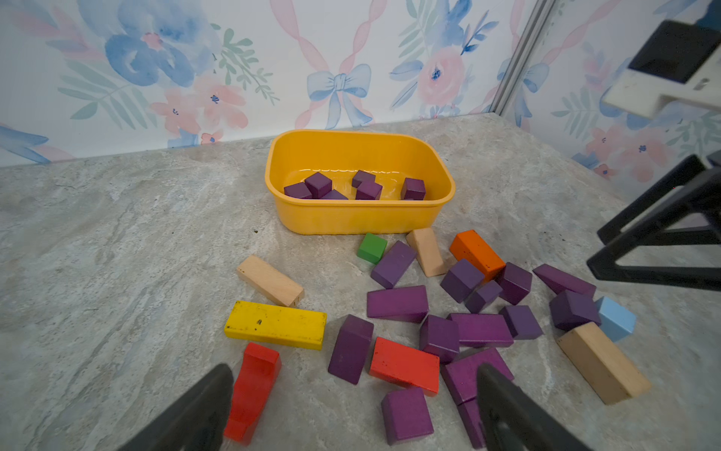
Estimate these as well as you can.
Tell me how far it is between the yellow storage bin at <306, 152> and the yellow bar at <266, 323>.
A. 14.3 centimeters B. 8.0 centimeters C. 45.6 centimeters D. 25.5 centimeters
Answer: D
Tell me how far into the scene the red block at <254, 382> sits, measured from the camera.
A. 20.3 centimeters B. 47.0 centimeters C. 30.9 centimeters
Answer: A
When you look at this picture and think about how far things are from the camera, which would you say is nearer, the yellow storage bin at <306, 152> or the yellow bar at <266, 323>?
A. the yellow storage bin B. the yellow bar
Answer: B
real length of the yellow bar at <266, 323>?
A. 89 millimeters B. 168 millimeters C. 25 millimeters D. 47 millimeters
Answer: A
